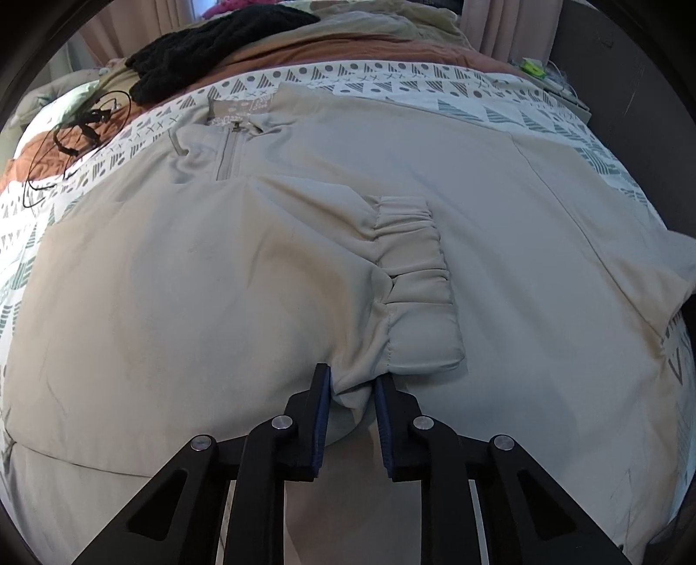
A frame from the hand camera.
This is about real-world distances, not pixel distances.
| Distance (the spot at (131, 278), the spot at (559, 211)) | 35.3 centimetres |
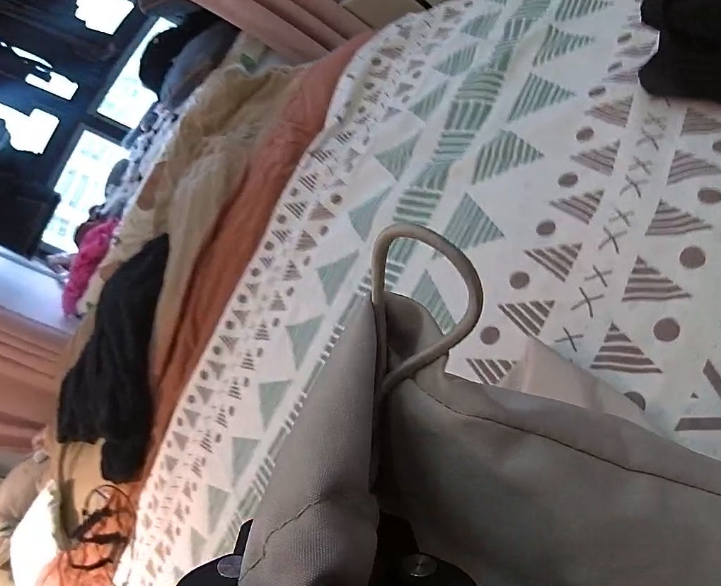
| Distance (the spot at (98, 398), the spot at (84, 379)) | 23.1 centimetres |
